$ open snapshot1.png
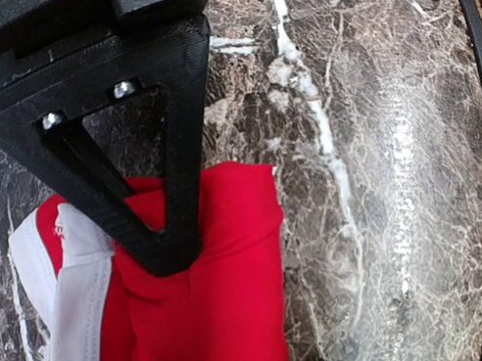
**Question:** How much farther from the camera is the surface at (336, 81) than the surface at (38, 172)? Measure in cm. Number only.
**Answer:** 5.9

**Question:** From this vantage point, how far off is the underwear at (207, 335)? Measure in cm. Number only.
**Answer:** 9.4

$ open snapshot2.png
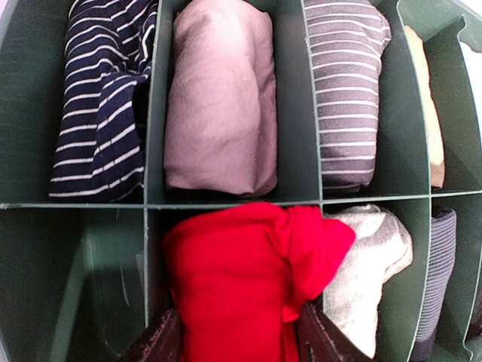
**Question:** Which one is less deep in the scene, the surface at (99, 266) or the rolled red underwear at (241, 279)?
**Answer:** rolled red underwear at (241, 279)

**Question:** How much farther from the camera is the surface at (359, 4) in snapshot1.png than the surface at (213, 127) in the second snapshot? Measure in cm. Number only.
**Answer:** 4.5

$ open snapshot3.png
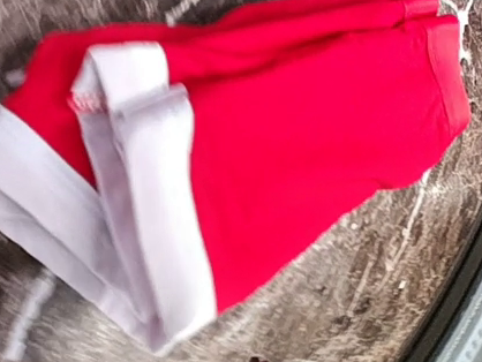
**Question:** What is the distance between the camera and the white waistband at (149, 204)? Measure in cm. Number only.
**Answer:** 10.2

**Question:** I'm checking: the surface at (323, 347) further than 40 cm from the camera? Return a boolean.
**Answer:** false

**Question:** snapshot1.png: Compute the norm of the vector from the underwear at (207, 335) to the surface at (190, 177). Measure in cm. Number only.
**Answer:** 4.8

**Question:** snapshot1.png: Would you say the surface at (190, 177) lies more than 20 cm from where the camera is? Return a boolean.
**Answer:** false

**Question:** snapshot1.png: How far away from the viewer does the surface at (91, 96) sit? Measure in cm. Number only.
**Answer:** 7.5

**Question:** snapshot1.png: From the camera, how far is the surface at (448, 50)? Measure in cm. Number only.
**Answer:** 13.3

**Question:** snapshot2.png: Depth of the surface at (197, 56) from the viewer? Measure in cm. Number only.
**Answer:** 10.0

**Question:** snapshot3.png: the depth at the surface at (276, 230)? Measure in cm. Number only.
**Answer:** 13.8

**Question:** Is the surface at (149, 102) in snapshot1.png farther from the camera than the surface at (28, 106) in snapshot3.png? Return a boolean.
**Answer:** true

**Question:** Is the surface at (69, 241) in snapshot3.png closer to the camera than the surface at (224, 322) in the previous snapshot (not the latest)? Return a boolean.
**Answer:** false

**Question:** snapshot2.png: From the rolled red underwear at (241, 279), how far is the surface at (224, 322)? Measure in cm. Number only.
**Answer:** 1.5

